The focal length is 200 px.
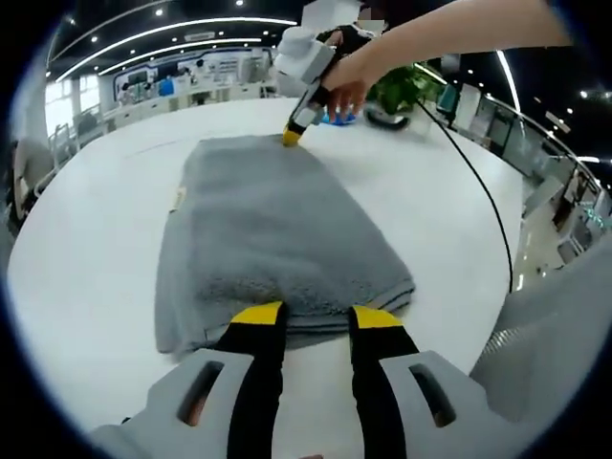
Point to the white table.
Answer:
(96,239)

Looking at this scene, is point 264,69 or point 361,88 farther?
point 264,69

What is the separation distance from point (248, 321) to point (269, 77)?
370.2cm

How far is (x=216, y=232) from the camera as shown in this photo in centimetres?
15.7

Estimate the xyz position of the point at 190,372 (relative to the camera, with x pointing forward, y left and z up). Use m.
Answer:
(0.047, 0.044, -0.053)

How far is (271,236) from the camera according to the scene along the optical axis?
161 millimetres

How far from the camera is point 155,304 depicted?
0.353 ft

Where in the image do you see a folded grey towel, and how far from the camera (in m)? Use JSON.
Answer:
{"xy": [277, 239], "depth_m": 0.160}

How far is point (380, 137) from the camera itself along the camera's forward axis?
19.85 inches

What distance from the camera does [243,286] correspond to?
12.6 centimetres

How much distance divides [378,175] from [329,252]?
202 mm

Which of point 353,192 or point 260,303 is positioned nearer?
point 260,303

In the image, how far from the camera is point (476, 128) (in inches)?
142.06

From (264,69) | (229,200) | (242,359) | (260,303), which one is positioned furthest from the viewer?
(264,69)

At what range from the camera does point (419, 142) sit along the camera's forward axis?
0.550 metres

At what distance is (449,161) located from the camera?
47.1 centimetres

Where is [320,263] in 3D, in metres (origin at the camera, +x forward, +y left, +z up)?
(0.148, -0.005, -0.029)

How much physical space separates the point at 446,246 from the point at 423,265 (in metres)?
0.054

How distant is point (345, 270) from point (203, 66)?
18.138ft
